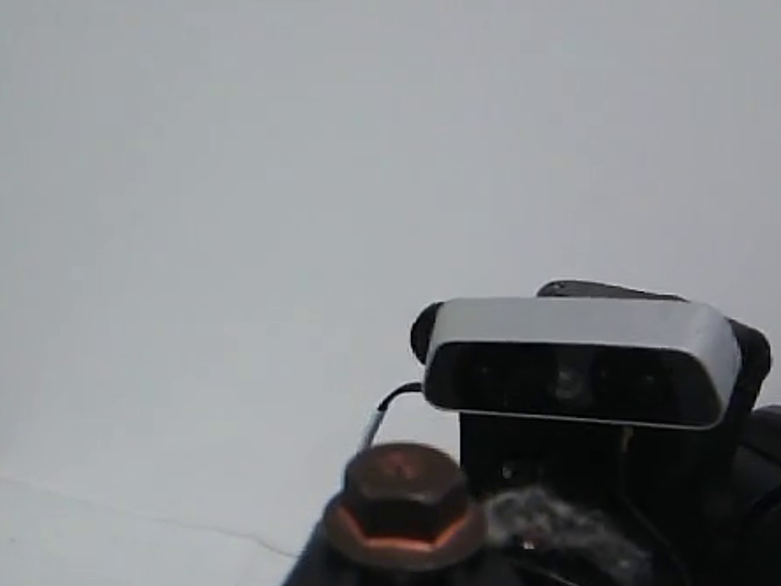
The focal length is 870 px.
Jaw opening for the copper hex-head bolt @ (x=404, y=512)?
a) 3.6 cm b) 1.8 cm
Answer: b
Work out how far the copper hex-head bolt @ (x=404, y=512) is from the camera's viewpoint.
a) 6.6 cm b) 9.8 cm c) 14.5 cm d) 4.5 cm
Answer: b
